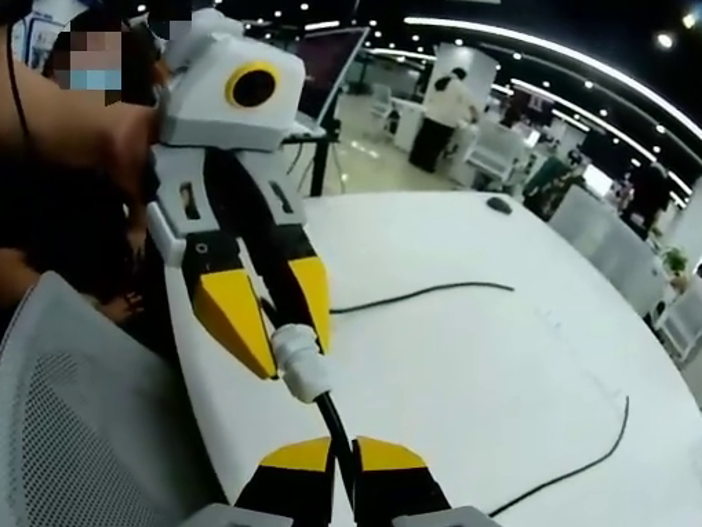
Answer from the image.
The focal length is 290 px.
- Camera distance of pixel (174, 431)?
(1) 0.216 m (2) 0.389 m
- 1
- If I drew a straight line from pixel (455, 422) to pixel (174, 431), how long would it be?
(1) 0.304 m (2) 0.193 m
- 1
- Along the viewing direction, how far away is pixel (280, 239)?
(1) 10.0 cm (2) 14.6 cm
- 2
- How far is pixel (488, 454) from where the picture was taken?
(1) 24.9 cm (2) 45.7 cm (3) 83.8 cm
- 1
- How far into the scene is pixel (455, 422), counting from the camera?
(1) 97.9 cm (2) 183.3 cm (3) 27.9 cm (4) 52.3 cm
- 3
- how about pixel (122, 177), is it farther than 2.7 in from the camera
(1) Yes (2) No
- 1
